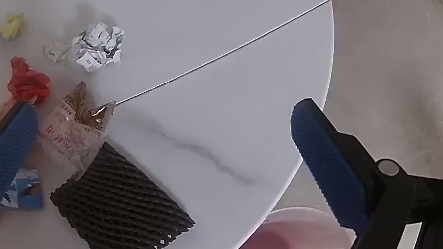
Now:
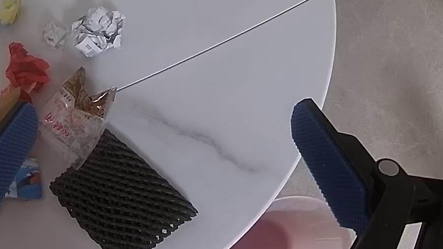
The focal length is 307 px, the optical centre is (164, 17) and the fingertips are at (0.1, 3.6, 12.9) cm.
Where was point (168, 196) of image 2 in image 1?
[166, 207]
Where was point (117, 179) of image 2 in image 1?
[116, 190]
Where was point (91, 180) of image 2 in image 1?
[91, 191]
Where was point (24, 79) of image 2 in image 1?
[26, 92]
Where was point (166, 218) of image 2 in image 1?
[163, 229]
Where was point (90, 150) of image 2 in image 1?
[89, 162]
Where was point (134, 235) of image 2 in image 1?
[132, 245]
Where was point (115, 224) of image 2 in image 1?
[113, 234]
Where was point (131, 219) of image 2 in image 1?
[129, 230]
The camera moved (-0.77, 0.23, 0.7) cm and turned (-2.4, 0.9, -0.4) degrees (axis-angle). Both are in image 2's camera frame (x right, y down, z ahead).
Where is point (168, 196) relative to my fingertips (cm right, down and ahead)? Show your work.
Same point in image 1: (166, 207)
Lens distortion: too large to triangulate
Depth ≈ 25.5 cm
Right of the camera ≈ 0.4 cm
Down from the camera ≈ 17.0 cm
From the fingertips = (right, down, depth) − fingertips = (0.4, 17.0, 25.5) − (0.1, 3.6, 12.9) = (0.3, 13.4, 12.6) cm
Between the fingers? no
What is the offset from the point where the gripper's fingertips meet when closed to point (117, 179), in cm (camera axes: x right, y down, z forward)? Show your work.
Same point in image 1: (116, 190)
Lens distortion: too large to triangulate
Depth ≈ 26.7 cm
Right of the camera ≈ -4.7 cm
Down from the camera ≈ 15.9 cm
From the fingertips = (right, down, depth) − fingertips = (-4.7, 15.9, 26.7) − (0.1, 3.6, 12.9) = (-4.8, 12.3, 13.8) cm
Between the fingers? no
